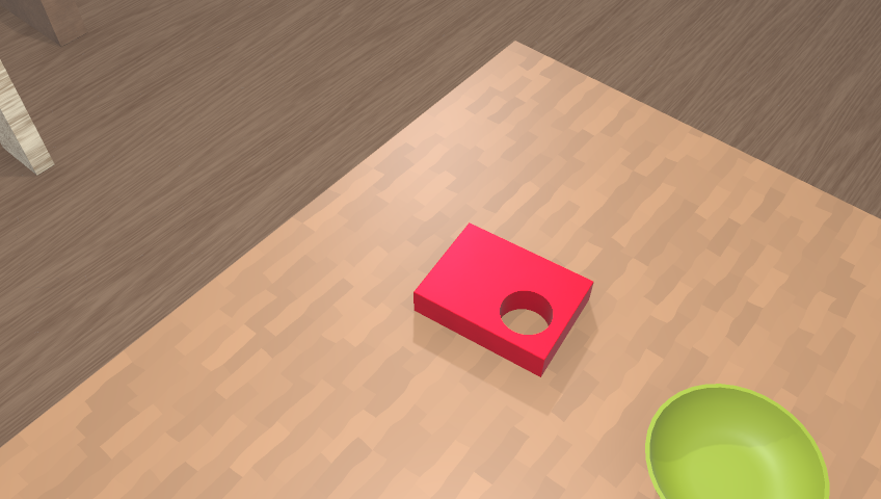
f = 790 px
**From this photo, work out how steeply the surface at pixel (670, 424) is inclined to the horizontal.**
47°

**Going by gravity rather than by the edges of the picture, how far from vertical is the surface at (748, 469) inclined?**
90°

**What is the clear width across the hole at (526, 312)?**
41 millimetres

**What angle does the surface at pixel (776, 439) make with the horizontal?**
43°

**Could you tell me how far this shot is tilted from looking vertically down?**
39°

